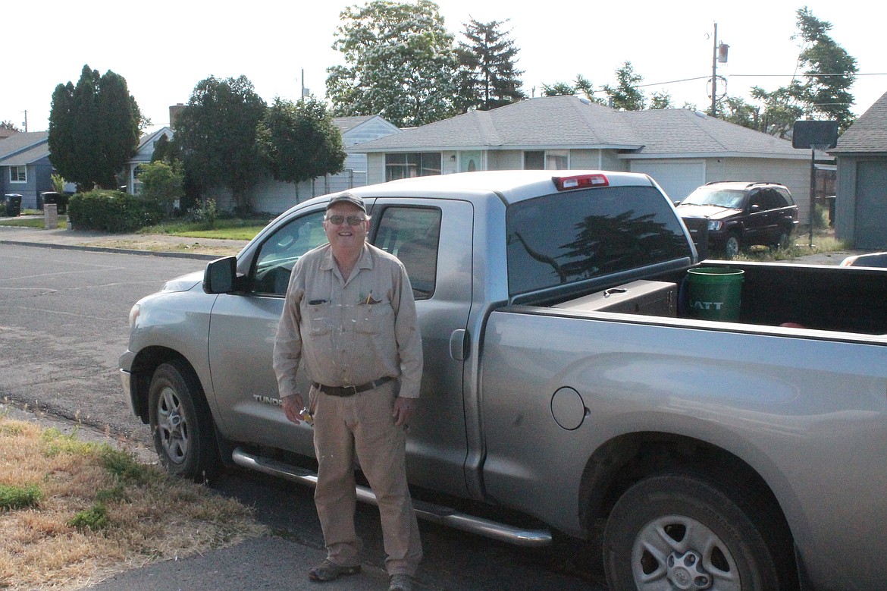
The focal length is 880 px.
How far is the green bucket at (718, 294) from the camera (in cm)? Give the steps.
Endpoints: (684, 292), (741, 292)
Real span ≈ 30.9 cm
Span in the image = 741 - 684 = 57 px
Depth = focal length × real span / span in the image = 880 × 30.9 / 57 = 477.1 cm
